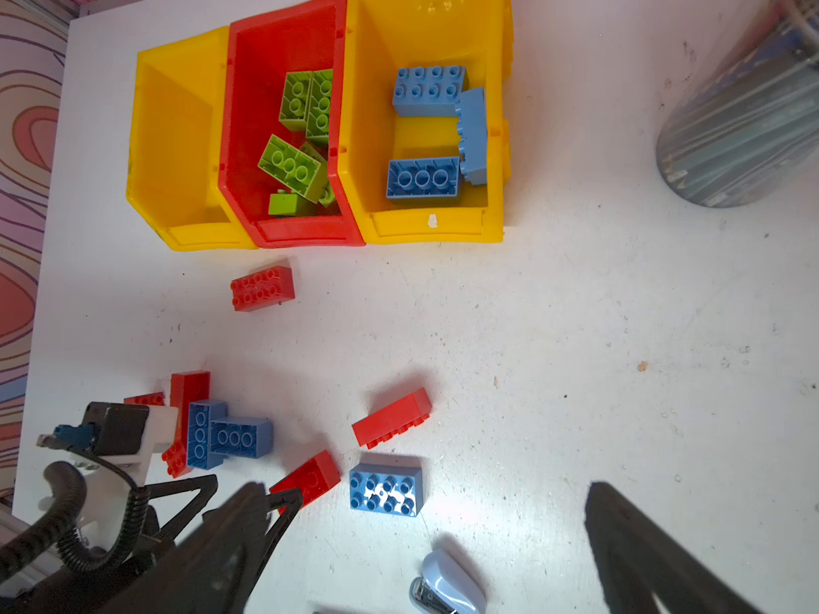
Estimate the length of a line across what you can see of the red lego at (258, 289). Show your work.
Real size ≈ 6.8 cm
Endpoints: (233, 296), (292, 281)
Size in the image = √((292 − 233)² + (296 − 281)²) = 61 px
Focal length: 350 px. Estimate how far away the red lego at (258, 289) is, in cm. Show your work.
Depth = focal length × real size / size in the image = 350 × 6.8 / 61 = 39.0 cm
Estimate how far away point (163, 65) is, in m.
0.349
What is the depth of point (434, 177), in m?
0.292
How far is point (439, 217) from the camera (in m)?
0.270
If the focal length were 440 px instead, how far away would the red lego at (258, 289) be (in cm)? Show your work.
Depth = focal length × real size / size in the image = 440 × 6.8 / 61 = 49.0 cm
